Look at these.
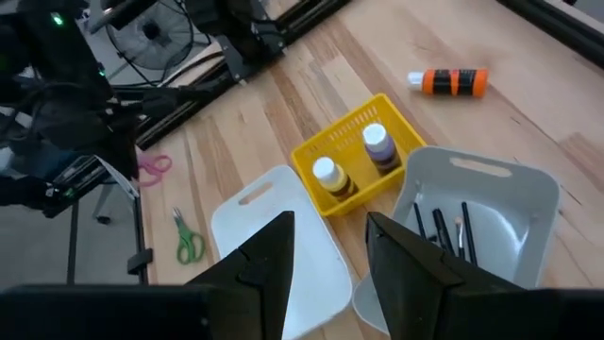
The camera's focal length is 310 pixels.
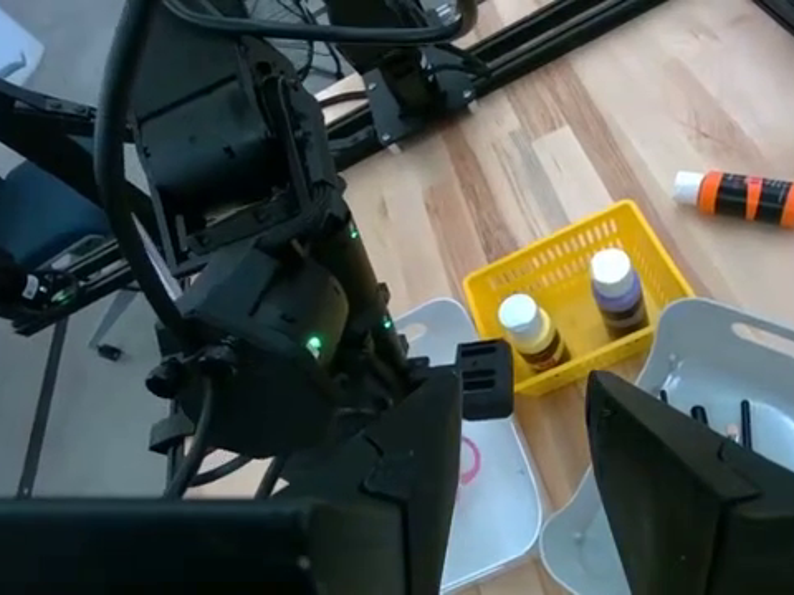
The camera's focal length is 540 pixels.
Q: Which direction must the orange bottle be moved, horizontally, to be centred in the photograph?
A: left
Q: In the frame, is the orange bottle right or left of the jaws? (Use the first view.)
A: right
